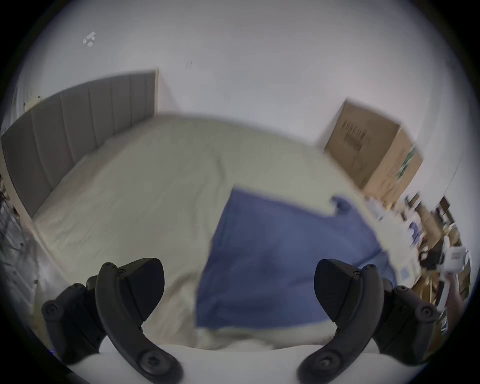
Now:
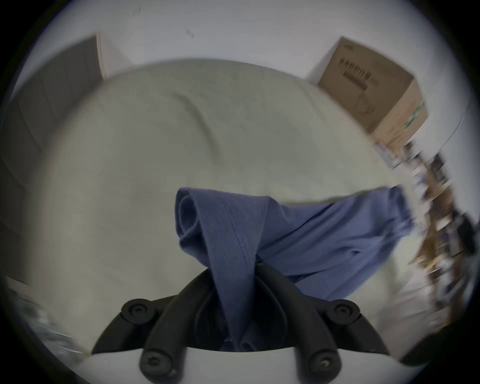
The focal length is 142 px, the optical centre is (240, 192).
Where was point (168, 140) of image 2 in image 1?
[200, 177]
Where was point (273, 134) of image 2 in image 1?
[263, 186]
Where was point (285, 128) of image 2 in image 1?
[273, 183]
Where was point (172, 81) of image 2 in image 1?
[206, 137]
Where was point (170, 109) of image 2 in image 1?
[203, 159]
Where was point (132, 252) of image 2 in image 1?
[165, 225]
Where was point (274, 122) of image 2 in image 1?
[267, 179]
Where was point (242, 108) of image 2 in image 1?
[248, 168]
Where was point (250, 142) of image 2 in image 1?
[246, 188]
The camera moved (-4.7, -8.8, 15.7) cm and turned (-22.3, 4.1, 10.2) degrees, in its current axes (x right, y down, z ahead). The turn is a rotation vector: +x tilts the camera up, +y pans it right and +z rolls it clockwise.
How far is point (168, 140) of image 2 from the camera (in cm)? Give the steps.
Match in image 1: (200, 177)
Lens distortion: too large to triangulate
Depth by eye ~ 22.8 cm
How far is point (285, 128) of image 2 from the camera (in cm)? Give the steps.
Match in image 1: (273, 183)
Lens distortion: too large to triangulate
Depth by eye ~ 30.6 cm
